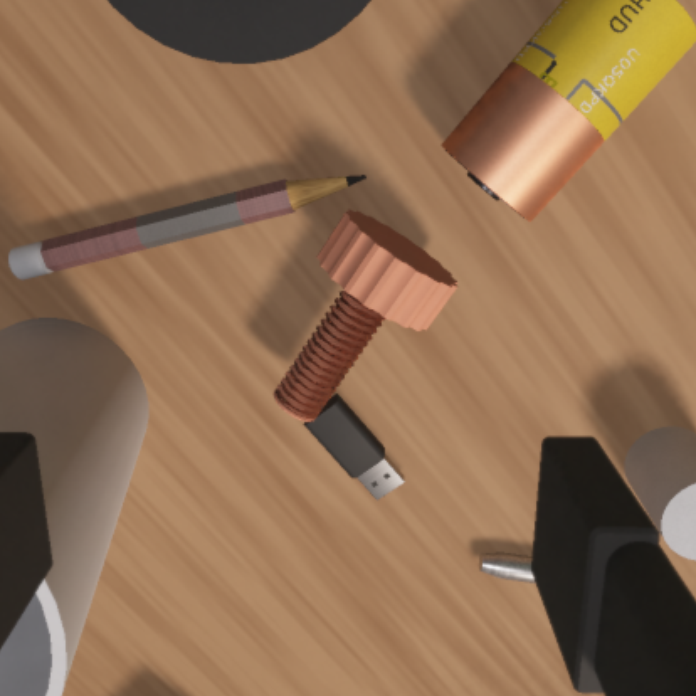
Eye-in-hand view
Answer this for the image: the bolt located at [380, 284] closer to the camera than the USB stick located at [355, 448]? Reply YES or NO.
YES.
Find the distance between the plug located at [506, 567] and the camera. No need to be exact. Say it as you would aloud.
Two hundred sixty-six millimetres.
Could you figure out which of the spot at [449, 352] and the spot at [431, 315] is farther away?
The spot at [449, 352].
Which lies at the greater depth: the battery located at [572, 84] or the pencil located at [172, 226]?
The pencil.
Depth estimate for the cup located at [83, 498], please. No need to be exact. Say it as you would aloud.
One hundred seventy-seven millimetres.
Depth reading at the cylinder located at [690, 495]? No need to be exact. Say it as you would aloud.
Two hundred twenty-five millimetres.
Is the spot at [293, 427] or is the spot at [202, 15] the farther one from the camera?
The spot at [293, 427].
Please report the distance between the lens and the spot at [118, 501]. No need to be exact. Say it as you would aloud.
Two hundred seven millimetres.
